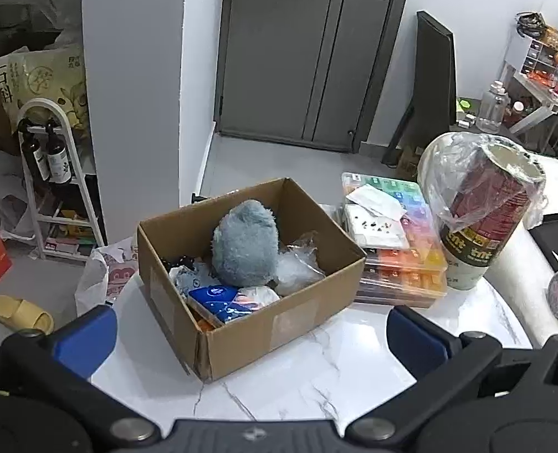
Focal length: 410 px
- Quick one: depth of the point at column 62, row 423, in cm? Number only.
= 5.6
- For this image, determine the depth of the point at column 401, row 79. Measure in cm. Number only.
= 186.0
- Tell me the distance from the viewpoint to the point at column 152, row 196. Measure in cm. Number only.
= 116.5
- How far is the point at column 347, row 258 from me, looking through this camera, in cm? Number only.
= 46.6
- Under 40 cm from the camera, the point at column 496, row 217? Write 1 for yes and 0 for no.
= 0
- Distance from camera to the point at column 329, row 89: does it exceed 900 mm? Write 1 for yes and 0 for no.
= 1
